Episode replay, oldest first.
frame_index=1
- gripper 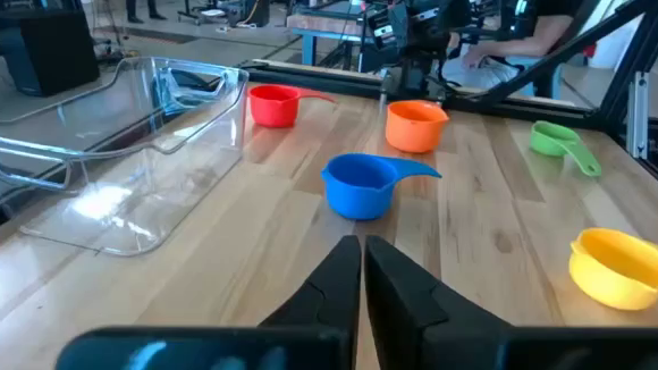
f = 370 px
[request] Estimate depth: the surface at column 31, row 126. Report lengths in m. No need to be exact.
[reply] 0.37
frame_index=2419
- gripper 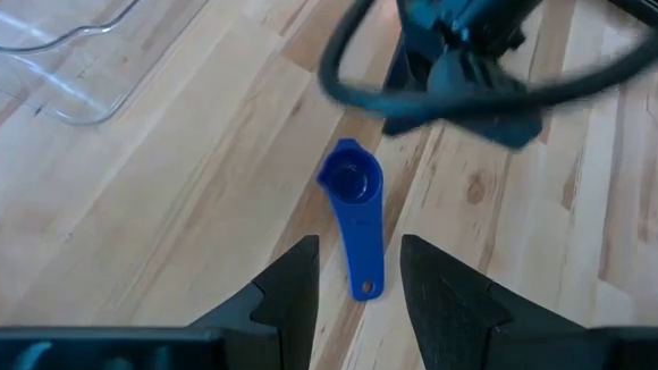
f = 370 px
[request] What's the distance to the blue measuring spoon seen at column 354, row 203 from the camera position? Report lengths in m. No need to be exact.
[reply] 0.31
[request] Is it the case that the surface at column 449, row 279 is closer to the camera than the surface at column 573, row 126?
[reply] Yes.
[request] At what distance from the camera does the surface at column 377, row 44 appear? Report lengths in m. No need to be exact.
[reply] 0.40
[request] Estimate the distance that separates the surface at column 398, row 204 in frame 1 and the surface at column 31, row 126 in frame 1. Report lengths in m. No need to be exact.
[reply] 0.40
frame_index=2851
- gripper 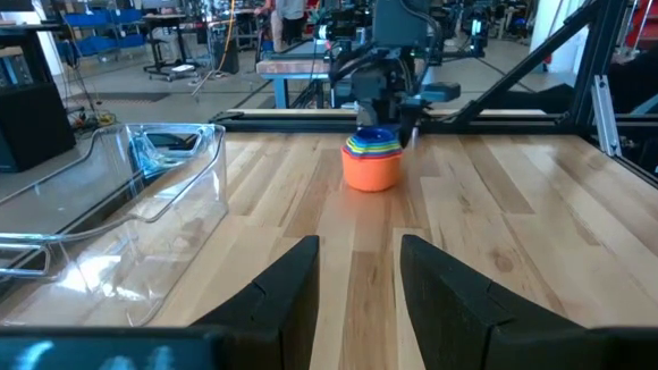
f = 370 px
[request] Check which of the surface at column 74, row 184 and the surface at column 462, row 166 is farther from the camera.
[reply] surface at column 462, row 166
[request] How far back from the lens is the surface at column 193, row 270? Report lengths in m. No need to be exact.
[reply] 0.38
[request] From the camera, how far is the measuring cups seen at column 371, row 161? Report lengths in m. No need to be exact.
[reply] 0.50
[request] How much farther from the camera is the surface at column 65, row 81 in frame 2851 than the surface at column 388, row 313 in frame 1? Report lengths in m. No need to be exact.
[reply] 3.65
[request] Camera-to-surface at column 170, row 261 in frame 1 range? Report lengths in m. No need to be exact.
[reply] 0.32
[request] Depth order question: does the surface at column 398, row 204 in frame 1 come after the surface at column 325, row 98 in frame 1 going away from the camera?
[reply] No.
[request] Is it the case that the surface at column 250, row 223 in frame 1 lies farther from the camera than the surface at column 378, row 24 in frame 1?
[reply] No.
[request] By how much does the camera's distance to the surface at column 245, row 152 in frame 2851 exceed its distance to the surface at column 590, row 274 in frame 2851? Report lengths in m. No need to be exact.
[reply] 0.33
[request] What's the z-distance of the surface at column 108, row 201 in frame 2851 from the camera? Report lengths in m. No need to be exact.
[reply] 0.48
